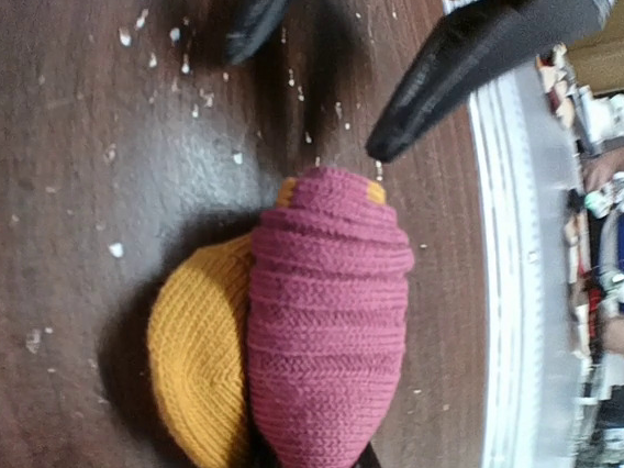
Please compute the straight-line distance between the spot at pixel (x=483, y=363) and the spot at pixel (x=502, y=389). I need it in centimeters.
roughly 4.7 centimetres
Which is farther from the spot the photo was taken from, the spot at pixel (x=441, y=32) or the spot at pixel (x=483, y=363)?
the spot at pixel (x=483, y=363)
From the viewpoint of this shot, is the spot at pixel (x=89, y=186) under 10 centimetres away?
yes
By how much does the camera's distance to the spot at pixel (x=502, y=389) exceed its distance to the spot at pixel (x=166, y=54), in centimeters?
roughly 13.4 centimetres
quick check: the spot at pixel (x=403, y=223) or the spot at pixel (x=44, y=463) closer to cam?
the spot at pixel (x=44, y=463)
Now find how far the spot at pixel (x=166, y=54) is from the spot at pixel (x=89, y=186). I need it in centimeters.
roughly 4.2 centimetres
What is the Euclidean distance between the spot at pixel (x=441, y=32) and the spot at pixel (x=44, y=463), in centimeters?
roughly 16.9 centimetres
